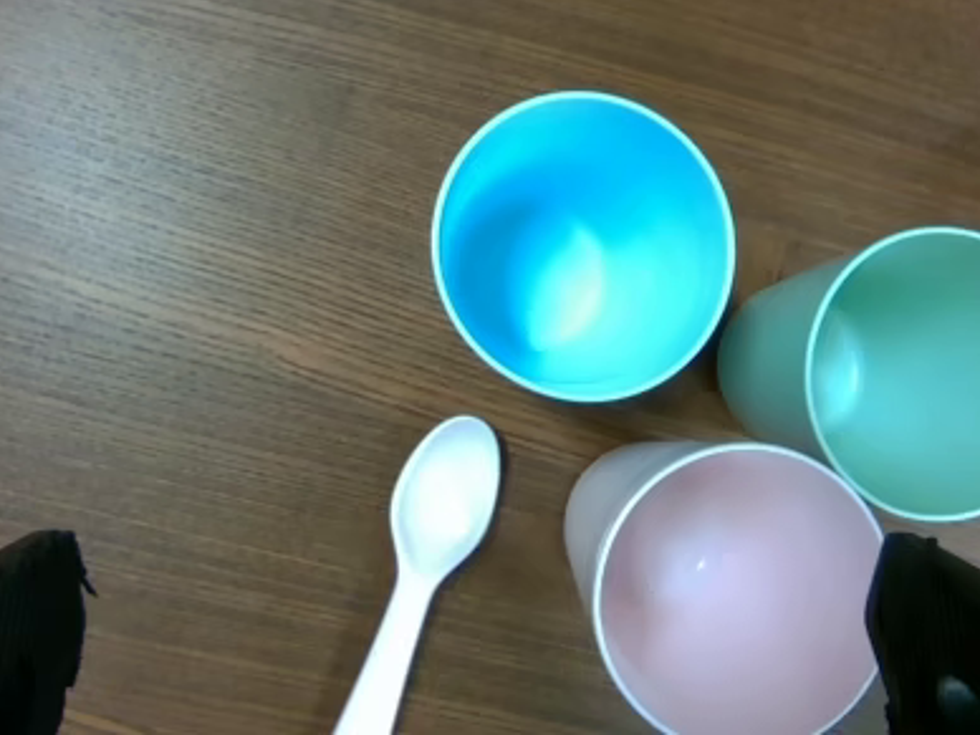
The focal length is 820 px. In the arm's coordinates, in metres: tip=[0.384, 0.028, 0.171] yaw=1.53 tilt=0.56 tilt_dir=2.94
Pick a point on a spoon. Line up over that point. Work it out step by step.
Spoon: at (443, 503)
Spot straight below the gripper: (423, 436)
Error right in the image: about 0.007 m
Error up in the image: about -0.022 m
Image right, in the arm's axes = (cos(yaw), sin(yaw)) = (cos(1.53), sin(1.53)) = (0.041, 0.999)
Image up, in the arm's axes = (-sin(yaw), cos(yaw)) = (-0.999, 0.041)
Move = error right * image right + error up * image up = 0.007 * (0.041, 0.999) + (-0.022) * (-0.999, 0.041) = (0.022, 0.006) m
Goal = tip + move = (0.384, 0.028) + (0.022, 0.006) = (0.406, 0.034) m
Length of the move = sqrt(0.022^2 + 0.006^2) = 0.023 m
Lined up to begin with (within 0.02 m)? 0.023 >= 0.02, so no
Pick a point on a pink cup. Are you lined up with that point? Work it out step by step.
Pink cup: at (723, 536)
Spot straight below the gripper: (423, 436)
Error right in the image: about 0.093 m
Error up in the image: about -0.029 m
Image right, in the arm's axes = (cos(yaw), sin(yaw)) = (cos(1.53), sin(1.53)) = (0.041, 0.999)
Image up, in the arm's axes = (-sin(yaw), cos(yaw)) = (-0.999, 0.041)
Move = error right * image right + error up * image up = 0.093 * (0.041, 0.999) + (-0.029) * (-0.999, 0.041) = (0.033, 0.092) m
Goal = tip + move = (0.384, 0.028) + (0.033, 0.092) = (0.417, 0.120) m
Length of the move = sqrt(0.033^2 + 0.092^2) = 0.098 m
Lined up (within 0.02 m)? 0.098 >= 0.02, so no
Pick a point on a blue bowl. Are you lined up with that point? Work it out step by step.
Blue bowl: at (584, 218)
Spot straight below the gripper: (423, 436)
Error right in the image: about 0.053 m
Error up in the image: about 0.073 m
Image right, in the arm's axes = (cos(yaw), sin(yaw)) = (cos(1.53), sin(1.53)) = (0.041, 0.999)
Image up, in the arm's axes = (-sin(yaw), cos(yaw)) = (-0.999, 0.041)
Move = error right * image right + error up * image up = 0.053 * (0.041, 0.999) + 0.073 * (-0.999, 0.041) = (-0.071, 0.056) m
Goal = tip + move = (0.384, 0.028) + (-0.071, 0.056) = (0.313, 0.084) m
Length of the move = sqrt((-0.071)^2 + 0.056^2) = 0.090 m
Lined up (within 0.02 m)? 0.090 >= 0.02, so no
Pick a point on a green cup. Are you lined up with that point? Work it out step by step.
Green cup: at (902, 354)
Spot straight below the gripper: (423, 436)
Error right in the image: about 0.160 m
Error up in the image: about 0.028 m
Image right, in the arm's axes = (cos(yaw), sin(yaw)) = (cos(1.53), sin(1.53)) = (0.041, 0.999)
Image up, in the arm's axes = (-sin(yaw), cos(yaw)) = (-0.999, 0.041)
Move = error right * image right + error up * image up = 0.160 * (0.041, 0.999) + 0.028 * (-0.999, 0.041) = (-0.021, 0.161) m
Goal = tip + move = (0.384, 0.028) + (-0.021, 0.161) = (0.363, 0.189) m
Length of the move = sqrt((-0.021)^2 + 0.161^2) = 0.162 m
Lined up (within 0.02 m)? 0.162 >= 0.02, so no
